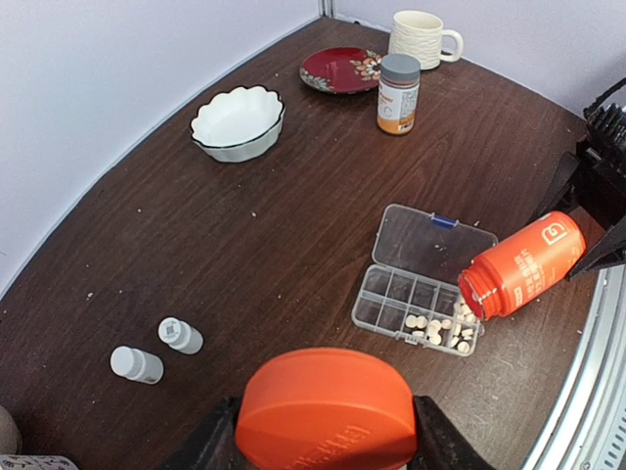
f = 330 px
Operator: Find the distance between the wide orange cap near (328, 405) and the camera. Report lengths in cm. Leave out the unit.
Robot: 6.9
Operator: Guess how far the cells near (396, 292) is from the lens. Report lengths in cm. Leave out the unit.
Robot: 32.8
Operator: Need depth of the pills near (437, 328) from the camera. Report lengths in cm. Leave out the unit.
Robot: 30.9
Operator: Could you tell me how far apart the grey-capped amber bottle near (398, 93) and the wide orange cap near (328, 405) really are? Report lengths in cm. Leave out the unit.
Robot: 39.8
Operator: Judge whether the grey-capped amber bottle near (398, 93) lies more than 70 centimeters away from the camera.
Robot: No.
